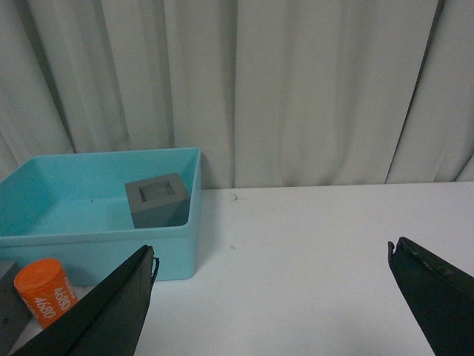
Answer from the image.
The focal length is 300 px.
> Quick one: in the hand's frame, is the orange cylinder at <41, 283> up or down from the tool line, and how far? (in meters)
0.185 down
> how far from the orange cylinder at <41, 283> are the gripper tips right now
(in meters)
0.322
